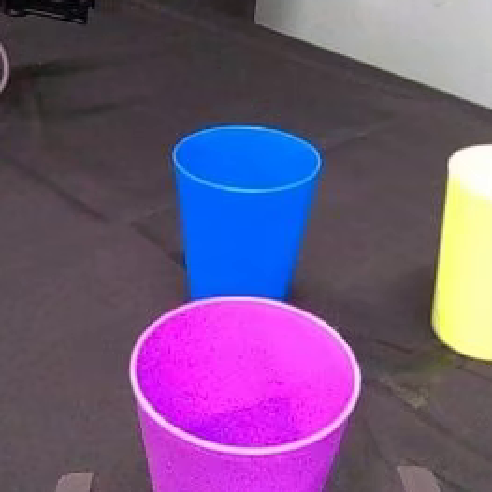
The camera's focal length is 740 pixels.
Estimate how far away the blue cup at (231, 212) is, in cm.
31.6
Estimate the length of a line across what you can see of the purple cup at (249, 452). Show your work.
True size ≈ 5.4 cm
Opposite edges: (138, 411), (324, 481)
Apparent size = √((324 − 138)² + (481 − 411)²) = 199 px
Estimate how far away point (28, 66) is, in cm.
64.0
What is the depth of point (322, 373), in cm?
22.4
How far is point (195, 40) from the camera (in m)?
0.715
